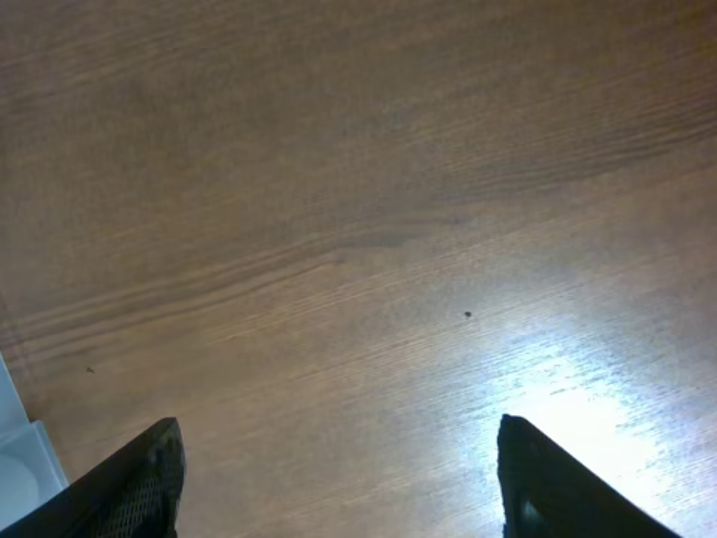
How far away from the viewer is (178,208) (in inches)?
13.31

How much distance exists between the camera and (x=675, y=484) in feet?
1.326

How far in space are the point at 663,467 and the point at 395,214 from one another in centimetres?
29.9

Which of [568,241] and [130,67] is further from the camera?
[568,241]

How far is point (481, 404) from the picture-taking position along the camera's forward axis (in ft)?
1.241

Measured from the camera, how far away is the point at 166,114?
332 mm

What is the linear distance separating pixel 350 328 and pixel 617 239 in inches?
8.49

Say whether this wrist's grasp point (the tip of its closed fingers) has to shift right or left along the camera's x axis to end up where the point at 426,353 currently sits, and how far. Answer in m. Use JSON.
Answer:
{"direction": "right", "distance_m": 0.056}

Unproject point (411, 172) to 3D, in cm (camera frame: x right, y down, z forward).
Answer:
(3.8, -7.0, 35.7)

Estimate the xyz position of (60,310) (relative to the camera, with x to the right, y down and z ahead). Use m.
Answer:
(-0.213, 0.029, 0.333)

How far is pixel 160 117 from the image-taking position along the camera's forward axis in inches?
13.06

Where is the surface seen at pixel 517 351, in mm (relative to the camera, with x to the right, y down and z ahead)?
(121, 63, 378)

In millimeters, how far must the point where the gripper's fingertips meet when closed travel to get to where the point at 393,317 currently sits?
271

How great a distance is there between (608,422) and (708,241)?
16.1cm

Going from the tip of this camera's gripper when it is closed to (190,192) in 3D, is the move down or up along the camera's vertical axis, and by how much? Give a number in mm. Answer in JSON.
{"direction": "up", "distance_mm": 89}

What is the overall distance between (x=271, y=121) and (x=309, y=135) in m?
0.029

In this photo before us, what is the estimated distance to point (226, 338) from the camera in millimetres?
350

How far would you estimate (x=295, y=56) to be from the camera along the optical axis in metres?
0.340

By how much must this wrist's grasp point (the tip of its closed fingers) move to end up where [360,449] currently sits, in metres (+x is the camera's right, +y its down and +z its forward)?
(0.007, 0.102, 0.274)

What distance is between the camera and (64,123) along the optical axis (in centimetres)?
32.4

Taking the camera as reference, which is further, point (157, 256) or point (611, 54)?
point (611, 54)

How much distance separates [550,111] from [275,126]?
203 mm

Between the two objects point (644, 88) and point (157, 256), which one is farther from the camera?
point (644, 88)

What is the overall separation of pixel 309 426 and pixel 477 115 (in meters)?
0.262

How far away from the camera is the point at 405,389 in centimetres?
37.0
